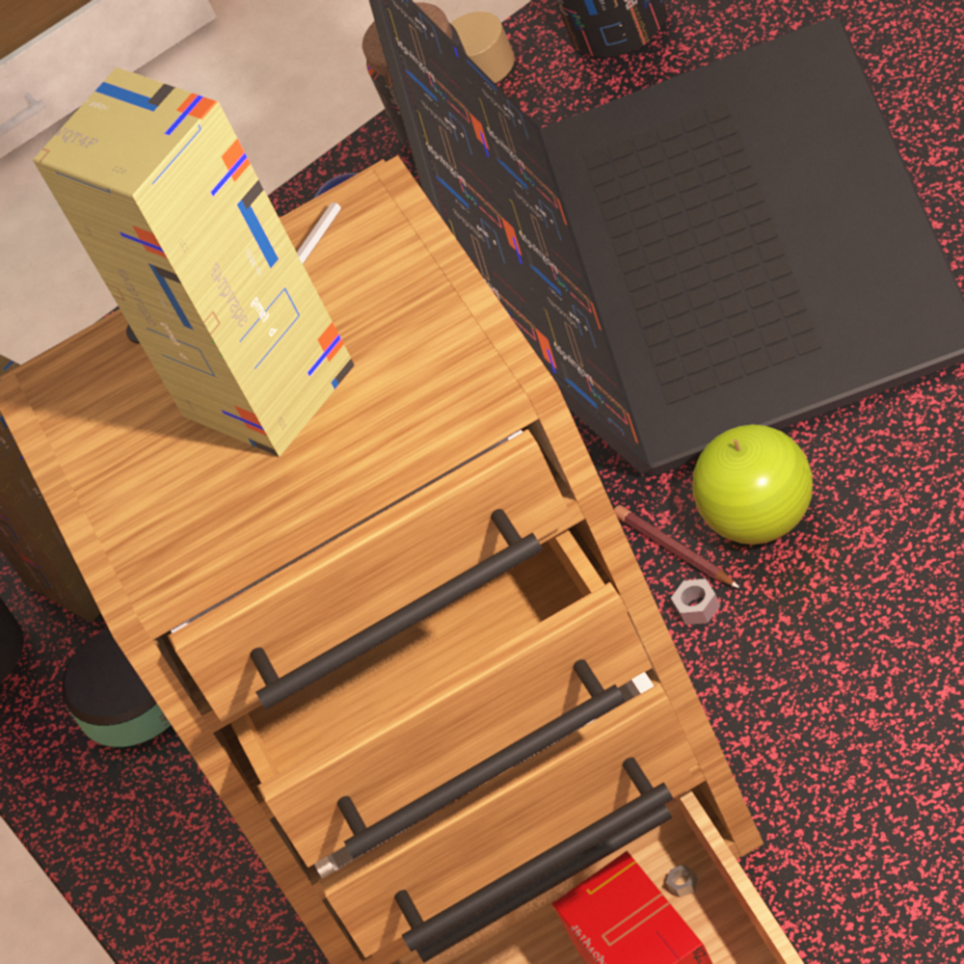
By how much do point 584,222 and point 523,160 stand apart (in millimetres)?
63

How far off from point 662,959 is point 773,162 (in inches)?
27.41

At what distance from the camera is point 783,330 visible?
2244 millimetres

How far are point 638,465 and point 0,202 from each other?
6.253 ft

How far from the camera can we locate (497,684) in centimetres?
172.1

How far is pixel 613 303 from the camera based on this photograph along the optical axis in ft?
7.58

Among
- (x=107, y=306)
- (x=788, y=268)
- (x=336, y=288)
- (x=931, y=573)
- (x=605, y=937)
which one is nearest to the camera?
(x=336, y=288)

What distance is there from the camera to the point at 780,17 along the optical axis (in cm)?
245.8

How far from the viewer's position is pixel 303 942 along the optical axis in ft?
6.77

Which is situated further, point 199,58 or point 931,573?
point 199,58

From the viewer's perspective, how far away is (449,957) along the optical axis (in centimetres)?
199.5

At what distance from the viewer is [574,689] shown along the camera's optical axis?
1.75 metres

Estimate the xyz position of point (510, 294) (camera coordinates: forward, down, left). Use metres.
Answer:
(2.146, -0.123, -0.019)

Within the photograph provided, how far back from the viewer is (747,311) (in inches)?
89.20

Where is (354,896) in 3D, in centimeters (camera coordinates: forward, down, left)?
(177.1, 22.4, 6.9)

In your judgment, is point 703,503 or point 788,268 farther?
point 788,268

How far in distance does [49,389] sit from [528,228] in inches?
22.07
